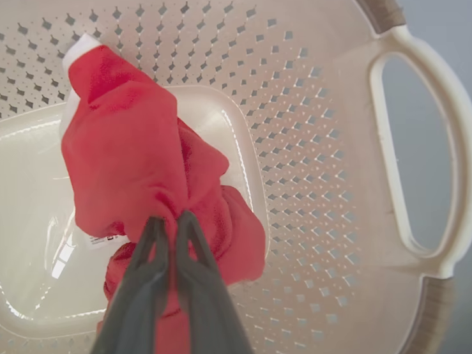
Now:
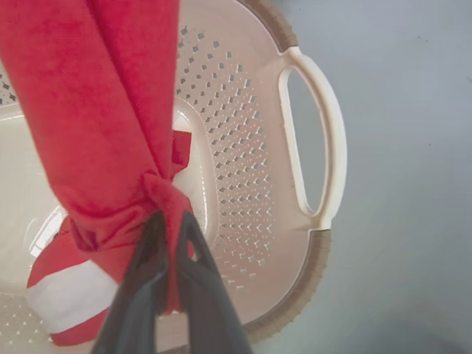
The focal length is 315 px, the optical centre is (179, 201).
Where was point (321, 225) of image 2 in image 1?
[441, 271]
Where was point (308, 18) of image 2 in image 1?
out of view
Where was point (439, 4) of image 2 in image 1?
out of view
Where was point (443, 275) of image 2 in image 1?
out of view
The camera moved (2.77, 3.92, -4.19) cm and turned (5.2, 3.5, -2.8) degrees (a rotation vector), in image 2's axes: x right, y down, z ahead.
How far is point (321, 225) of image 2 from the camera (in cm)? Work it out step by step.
Same point in image 1: (441, 271)
Lens distortion: too large to triangulate
Estimated depth ≈ 19.3 cm
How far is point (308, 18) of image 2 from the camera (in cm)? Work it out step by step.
Same point in image 1: out of view, so can't triangulate
Estimated depth ≈ 37.8 cm
